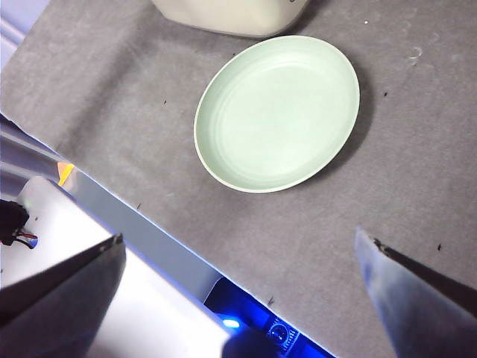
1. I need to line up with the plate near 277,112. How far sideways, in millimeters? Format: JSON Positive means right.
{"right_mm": 40}
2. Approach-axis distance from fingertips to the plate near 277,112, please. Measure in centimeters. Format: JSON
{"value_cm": 28.6}
